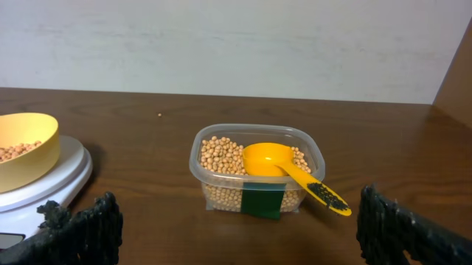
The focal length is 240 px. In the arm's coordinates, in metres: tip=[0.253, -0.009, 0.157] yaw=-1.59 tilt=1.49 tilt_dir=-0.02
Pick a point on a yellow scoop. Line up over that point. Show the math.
Yellow scoop: pixel (268, 157)
Where the gripper would land: below the picture
Gap right in the picture ~ 0.046 m
Gap up in the picture ~ 0.192 m
Picture right, in the arm's axes = (cos(yaw), sin(yaw)) = (cos(-1.59), sin(-1.59)) = (-0.019, -1.000)
Picture up, in the arm's axes = (-sin(yaw), cos(yaw)) = (1.000, -0.019)
Move = gap right * picture right + gap up * picture up = 0.046 * (-0.019, -1.000) + 0.192 * (1.000, -0.019) = (0.191, -0.050) m
New position = tip + move = (0.253, -0.009) + (0.191, -0.050) = (0.444, -0.059) m
Length of the move = sqrt(0.191**2 + (-0.050)**2) = 0.197 m
Lined up already (within 0.02 m)? 0.197 >= 0.02, so no
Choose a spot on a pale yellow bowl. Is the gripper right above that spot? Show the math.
Pale yellow bowl: pixel (26, 128)
Where the gripper would land: below the picture
Gap right in the picture ~ -0.283 m
Gap up in the picture ~ 0.217 m
Picture right, in the arm's axes = (cos(yaw), sin(yaw)) = (cos(-1.59), sin(-1.59)) = (-0.019, -1.000)
Picture up, in the arm's axes = (-sin(yaw), cos(yaw)) = (1.000, -0.019)
Move = gap right * picture right + gap up * picture up = -0.283 * (-0.019, -1.000) + 0.217 * (1.000, -0.019) = (0.222, 0.279) m
New position = tip + move = (0.253, -0.009) + (0.222, 0.279) = (0.475, 0.270) m
Length of the move = sqrt(0.222**2 + 0.279**2) = 0.357 m
Lined up (within 0.02 m)? 0.357 >= 0.02, so no
